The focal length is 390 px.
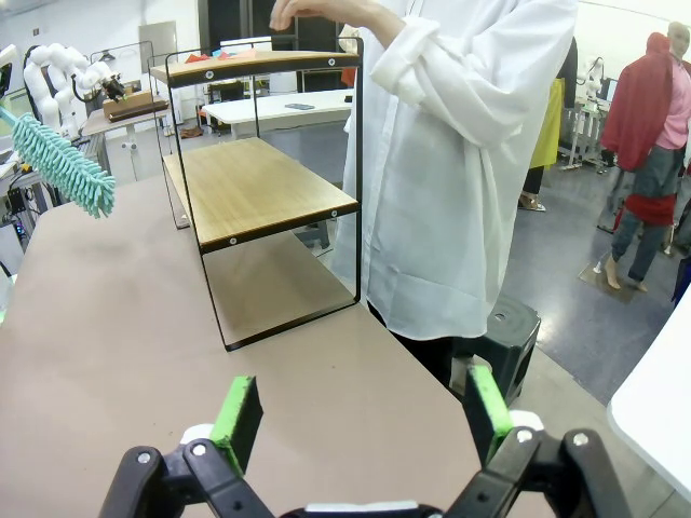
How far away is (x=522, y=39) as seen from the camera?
39.5cm

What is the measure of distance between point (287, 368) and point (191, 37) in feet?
21.401

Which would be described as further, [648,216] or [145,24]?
[145,24]

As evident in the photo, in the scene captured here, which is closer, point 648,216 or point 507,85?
point 507,85

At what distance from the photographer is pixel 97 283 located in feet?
2.008

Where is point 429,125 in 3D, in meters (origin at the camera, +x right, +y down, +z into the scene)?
(0.115, -0.201, 0.509)

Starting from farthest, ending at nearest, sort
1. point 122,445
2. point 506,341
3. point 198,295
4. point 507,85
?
point 506,341 > point 198,295 > point 507,85 > point 122,445

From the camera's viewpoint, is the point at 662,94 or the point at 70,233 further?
the point at 662,94

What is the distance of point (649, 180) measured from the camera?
1589 millimetres

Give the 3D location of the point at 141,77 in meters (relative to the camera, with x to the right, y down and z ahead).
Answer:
(-3.167, -2.980, 4.916)

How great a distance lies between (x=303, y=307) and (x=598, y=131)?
4578 mm

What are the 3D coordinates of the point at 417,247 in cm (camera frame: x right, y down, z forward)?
(11.2, -3.5, 61.2)

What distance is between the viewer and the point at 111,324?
526 millimetres

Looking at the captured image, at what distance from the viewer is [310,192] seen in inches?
20.20

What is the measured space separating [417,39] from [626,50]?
213.74 inches

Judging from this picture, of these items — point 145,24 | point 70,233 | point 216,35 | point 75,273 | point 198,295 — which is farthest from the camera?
point 216,35

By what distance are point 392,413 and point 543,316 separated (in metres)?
1.628

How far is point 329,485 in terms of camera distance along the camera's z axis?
1.116 feet

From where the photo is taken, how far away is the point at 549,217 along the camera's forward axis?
2.690 meters

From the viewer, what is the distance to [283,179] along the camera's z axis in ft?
1.813

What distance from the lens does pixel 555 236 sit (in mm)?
2436

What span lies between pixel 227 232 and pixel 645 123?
2031 millimetres

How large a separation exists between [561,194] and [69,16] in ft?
21.654
